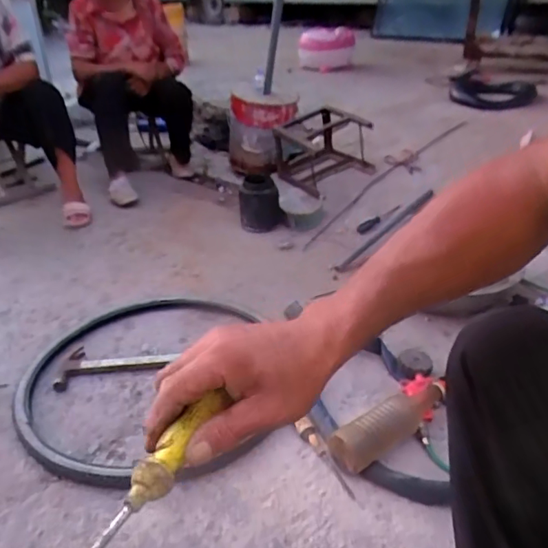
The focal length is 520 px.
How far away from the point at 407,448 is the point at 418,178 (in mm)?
1189

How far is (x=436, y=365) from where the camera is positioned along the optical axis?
1214 mm

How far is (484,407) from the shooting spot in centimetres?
53.4

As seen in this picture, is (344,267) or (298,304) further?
(344,267)

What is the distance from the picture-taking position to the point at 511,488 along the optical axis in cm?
52.4

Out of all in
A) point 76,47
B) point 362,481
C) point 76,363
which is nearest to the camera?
point 362,481

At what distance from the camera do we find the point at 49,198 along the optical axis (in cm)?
210.4

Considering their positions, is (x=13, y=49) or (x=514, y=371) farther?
(x=13, y=49)

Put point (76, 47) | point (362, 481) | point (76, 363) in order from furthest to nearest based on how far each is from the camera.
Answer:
point (76, 47), point (76, 363), point (362, 481)

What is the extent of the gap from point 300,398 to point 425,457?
661mm

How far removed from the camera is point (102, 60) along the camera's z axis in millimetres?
2145

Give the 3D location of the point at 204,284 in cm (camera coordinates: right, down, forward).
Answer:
(-19.8, 3.1, 149.9)

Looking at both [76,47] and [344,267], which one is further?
[76,47]

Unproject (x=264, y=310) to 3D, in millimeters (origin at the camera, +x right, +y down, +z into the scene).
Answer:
(-27, 96, 1395)

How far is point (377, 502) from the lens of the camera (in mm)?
876

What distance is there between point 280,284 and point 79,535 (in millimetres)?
795

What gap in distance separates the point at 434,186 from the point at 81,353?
1303 millimetres

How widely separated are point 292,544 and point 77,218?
1468 millimetres

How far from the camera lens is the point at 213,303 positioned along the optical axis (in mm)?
1412

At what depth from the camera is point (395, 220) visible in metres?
1.72

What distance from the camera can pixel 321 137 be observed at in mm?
2523

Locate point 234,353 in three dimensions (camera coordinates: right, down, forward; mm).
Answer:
(-26, 53, 349)

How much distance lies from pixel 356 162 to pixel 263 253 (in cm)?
74.7
